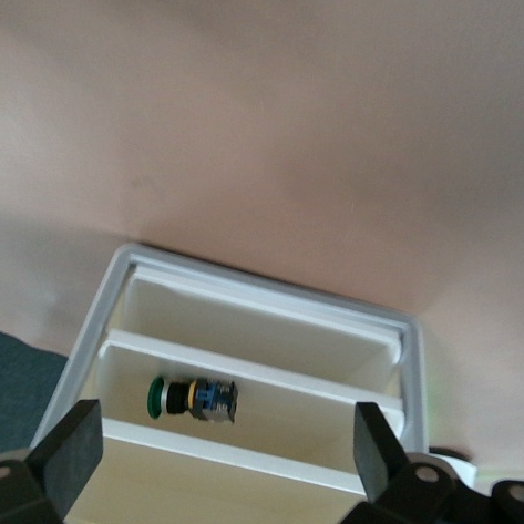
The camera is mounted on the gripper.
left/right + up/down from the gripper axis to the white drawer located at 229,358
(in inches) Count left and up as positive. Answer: [0.4, -1.2]
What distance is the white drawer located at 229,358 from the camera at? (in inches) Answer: 13.7
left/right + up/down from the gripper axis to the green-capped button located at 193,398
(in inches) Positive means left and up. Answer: [1.7, -3.0]
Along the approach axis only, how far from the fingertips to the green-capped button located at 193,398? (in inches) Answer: 8.1
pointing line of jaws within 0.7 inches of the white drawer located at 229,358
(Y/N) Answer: N.
